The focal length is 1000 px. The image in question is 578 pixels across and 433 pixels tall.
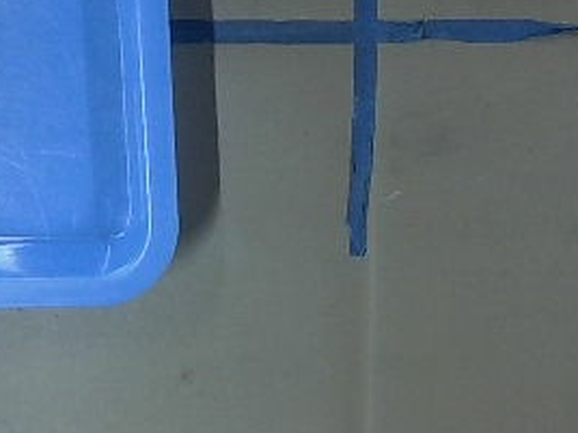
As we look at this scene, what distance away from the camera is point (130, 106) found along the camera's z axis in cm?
44.0

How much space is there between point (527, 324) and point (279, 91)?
158mm

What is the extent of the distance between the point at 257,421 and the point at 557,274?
0.517ft

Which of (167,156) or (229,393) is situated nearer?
(167,156)

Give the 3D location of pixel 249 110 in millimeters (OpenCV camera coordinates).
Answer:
(-18, -47, 445)

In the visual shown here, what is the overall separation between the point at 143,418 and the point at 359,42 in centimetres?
20.6

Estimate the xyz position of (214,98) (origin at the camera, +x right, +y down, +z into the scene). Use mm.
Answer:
(-33, -52, 444)

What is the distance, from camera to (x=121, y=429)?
19.11 inches

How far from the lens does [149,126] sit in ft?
1.367

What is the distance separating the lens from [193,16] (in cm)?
43.5

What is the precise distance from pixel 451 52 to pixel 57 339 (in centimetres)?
22.5

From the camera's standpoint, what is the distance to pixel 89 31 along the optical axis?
0.437 m

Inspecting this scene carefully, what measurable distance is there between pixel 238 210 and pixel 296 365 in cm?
8.0

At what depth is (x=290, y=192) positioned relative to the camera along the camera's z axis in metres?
0.453

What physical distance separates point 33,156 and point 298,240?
124 millimetres

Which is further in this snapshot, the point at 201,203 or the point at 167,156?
the point at 201,203

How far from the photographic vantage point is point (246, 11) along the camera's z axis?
1.424 ft

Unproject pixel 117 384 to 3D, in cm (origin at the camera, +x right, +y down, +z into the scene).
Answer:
(-8.1, 8.0, 48.0)

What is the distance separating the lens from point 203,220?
1.502ft

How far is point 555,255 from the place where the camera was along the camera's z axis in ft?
1.499

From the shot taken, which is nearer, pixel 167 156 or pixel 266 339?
pixel 167 156
